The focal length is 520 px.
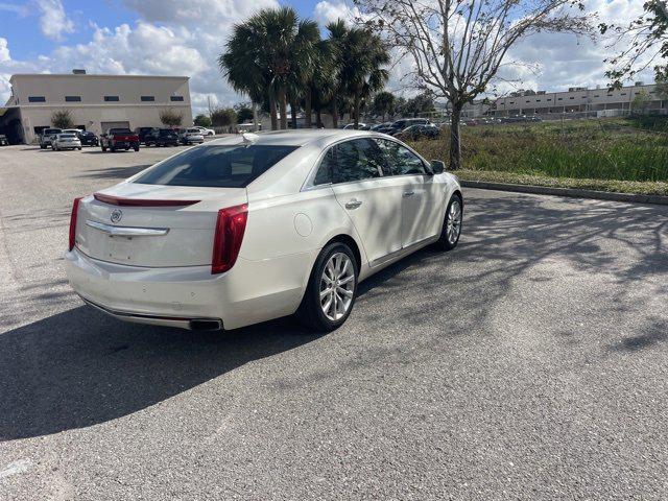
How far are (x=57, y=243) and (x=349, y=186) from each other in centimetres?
529

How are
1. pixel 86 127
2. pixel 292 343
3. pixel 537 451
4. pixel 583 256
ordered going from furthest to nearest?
pixel 86 127
pixel 583 256
pixel 292 343
pixel 537 451

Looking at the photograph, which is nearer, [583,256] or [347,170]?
[347,170]

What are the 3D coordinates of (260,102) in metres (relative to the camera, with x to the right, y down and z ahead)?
(-3.43, -6.89, 24.14)

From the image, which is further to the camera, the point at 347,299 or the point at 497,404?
the point at 347,299

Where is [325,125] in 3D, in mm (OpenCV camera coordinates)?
(-938, -13182, 54656)

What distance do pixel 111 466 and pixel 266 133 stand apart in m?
3.40

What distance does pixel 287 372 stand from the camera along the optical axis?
12.1 feet

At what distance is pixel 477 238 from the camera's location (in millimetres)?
7547

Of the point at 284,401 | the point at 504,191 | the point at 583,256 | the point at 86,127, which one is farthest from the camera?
the point at 86,127

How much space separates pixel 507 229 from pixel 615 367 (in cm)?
472

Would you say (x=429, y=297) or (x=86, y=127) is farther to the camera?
(x=86, y=127)

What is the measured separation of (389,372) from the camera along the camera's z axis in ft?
11.9

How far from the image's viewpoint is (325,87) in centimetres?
2803

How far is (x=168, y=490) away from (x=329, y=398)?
1.14 meters

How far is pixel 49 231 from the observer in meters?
8.73

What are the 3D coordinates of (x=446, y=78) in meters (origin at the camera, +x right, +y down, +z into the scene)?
(3.28, -5.02, 15.11)

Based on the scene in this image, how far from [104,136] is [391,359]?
132 feet

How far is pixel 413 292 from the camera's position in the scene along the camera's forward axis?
523 cm

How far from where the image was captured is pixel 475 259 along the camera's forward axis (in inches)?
251

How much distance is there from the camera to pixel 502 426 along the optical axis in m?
2.97

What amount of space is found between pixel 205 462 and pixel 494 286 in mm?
3586

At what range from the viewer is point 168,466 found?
2.71 metres
